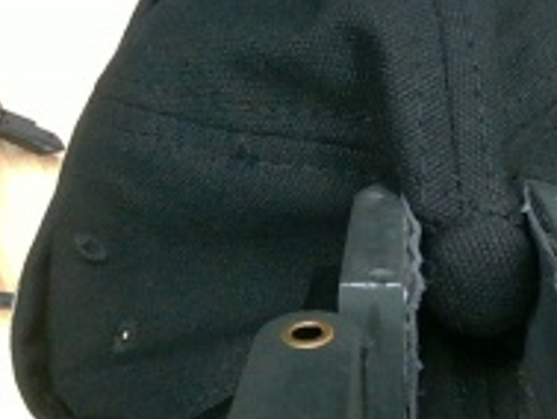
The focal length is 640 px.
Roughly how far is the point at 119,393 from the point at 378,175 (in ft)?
0.25

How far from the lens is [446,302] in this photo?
9.2 centimetres

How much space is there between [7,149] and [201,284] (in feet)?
1.16

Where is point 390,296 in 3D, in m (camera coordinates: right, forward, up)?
(0.014, 0.076, -0.010)

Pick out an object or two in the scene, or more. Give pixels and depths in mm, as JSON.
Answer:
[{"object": "cap", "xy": [378, 60], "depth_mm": 107}]

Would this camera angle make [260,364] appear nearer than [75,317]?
Yes

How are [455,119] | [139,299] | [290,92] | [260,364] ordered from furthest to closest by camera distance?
[139,299]
[290,92]
[455,119]
[260,364]

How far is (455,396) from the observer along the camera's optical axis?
0.10 metres

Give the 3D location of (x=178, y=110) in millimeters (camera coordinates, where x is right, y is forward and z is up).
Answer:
(-19, 132, 20)

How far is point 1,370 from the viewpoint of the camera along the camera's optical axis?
41.2cm

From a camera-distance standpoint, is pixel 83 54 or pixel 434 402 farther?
pixel 83 54

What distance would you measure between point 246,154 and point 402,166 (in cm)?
3.4

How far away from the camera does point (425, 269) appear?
9.3 centimetres

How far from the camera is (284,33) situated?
123mm

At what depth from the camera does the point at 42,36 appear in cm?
47.0

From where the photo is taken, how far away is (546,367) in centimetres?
8.3

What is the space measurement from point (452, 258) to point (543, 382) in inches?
0.85

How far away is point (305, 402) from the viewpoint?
0.06 m
